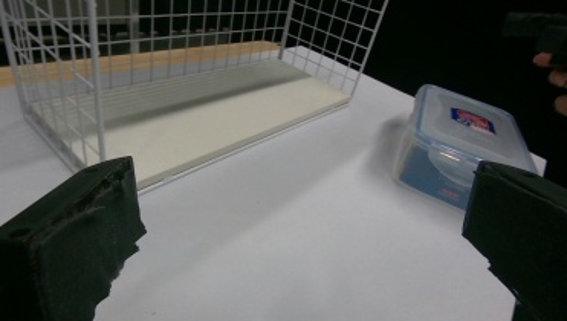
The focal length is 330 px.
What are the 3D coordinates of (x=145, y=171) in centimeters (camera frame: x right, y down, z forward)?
(-11.7, 1.0, 27.8)

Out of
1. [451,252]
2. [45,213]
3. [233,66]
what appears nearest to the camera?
[45,213]

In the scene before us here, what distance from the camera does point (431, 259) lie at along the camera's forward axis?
295mm

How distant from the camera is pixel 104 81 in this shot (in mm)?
408

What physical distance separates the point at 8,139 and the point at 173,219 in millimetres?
177

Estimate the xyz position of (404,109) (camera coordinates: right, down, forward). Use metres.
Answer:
(0.208, -0.089, 0.581)

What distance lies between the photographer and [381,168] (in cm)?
39.9

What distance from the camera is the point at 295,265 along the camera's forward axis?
25.5cm

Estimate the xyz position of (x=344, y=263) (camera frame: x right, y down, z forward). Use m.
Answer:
(0.049, 0.083, 0.268)

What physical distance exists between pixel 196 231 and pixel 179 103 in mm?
185

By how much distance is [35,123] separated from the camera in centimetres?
31.4

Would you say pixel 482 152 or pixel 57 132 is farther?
pixel 482 152

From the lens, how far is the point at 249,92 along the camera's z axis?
45.3 centimetres

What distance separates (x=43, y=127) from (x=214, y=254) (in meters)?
0.217

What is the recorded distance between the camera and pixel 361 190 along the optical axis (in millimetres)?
355

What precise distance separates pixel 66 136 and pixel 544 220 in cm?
33.3

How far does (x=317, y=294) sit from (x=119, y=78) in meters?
0.363

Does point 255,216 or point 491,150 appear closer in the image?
point 255,216

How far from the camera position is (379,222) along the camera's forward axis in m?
0.319

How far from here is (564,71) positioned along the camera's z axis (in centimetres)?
36.7

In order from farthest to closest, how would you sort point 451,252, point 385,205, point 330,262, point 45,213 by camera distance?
point 385,205 > point 451,252 > point 330,262 > point 45,213

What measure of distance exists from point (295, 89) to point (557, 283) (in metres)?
0.453

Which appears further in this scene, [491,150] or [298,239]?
[491,150]
